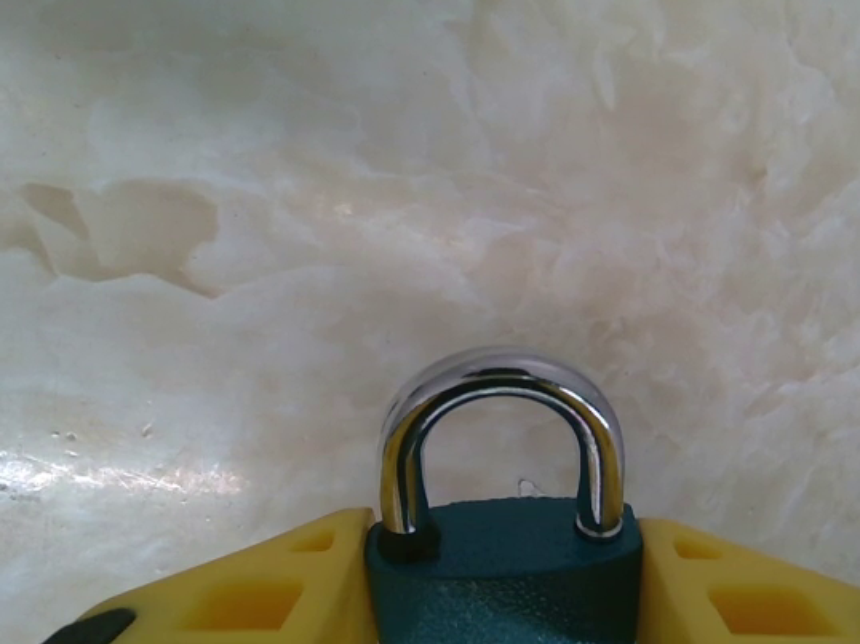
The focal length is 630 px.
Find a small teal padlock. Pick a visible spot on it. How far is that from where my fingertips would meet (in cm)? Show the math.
Where the fingertips would meet: at (506, 549), depth ≈ 9.4 cm
Small teal padlock: at (505, 598), depth ≈ 8.3 cm
Ahead = object depth − fingertip depth = 8.3 − 9.4 = -1.1 cm
Right of the fingertips ≈ 0.0 cm
Down from the fingertips ≈ 0.2 cm
Distance = √(ahead² + right² + down²) = √((-1.1)² + 0.0² + 0.2²) = 1.1 cm
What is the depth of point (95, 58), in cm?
13.6
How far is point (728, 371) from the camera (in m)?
0.28
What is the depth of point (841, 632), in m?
0.06
